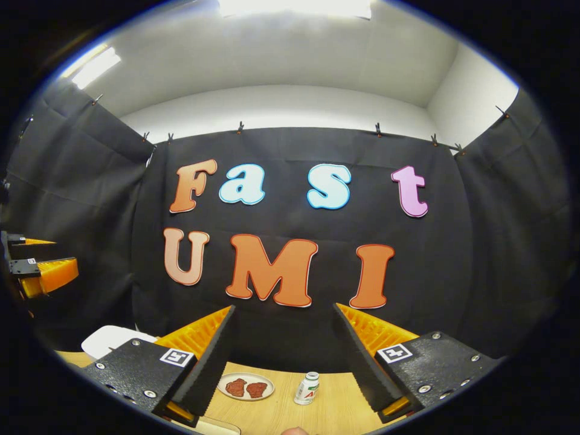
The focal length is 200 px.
Now find how far the spot at pixel (338,200) is from the spot at pixel (240,357). In metres, please. 0.908
Guess how far the spot at pixel (390,140) is from the lens. In metres, please. 0.867
Looking at this photo, would you say the spot at pixel (218,167) is nearer to the camera than the spot at pixel (258,88)? yes
Camera-to-spot at pixel (338,200) range (metres)? 0.781
